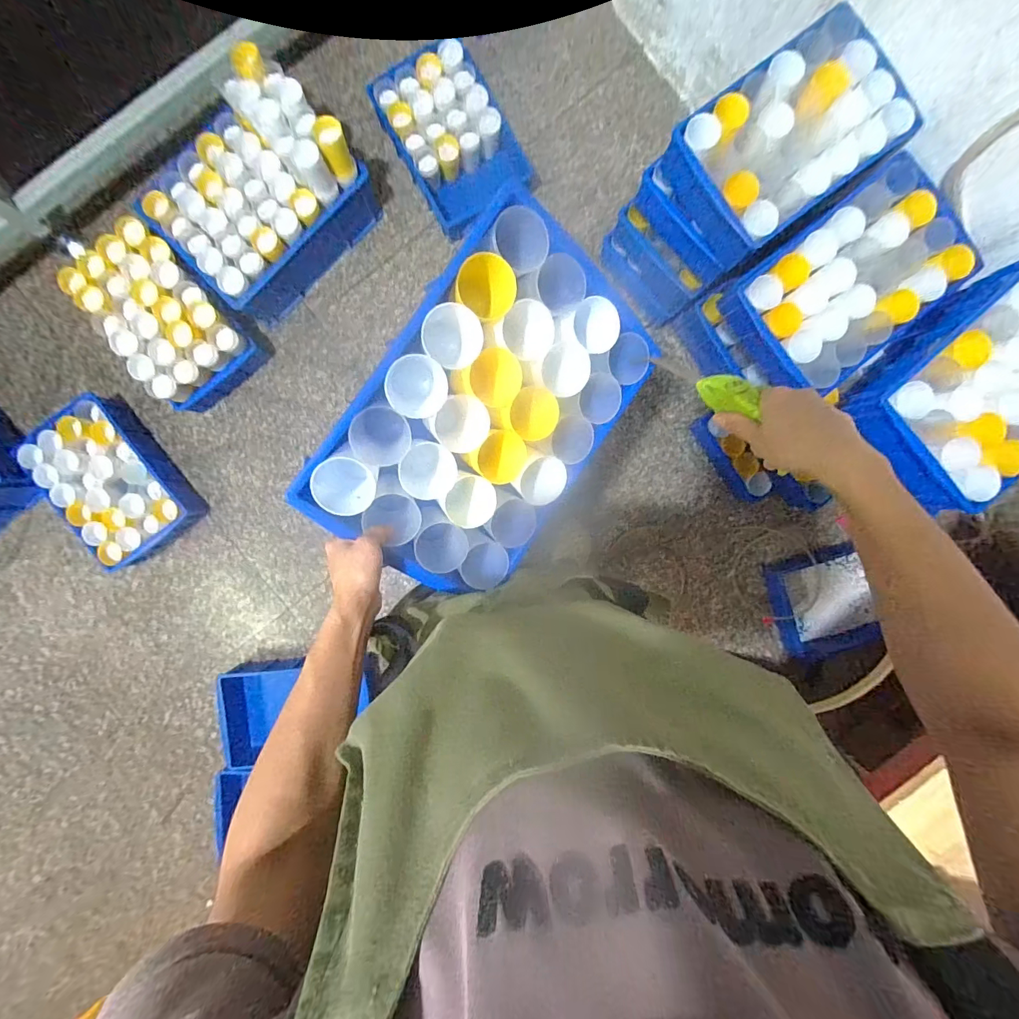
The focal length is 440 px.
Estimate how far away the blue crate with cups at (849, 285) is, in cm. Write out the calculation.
Edges: (736, 372), (948, 204)
Actual size ≈ 52.9 cm
Apparent size = √((948 - 736)² + (372 - 204)²) = 270 px
Distance from the camera = focal length × actual size / apparent size = 440 × 52.9 / 270 = 86.2 cm
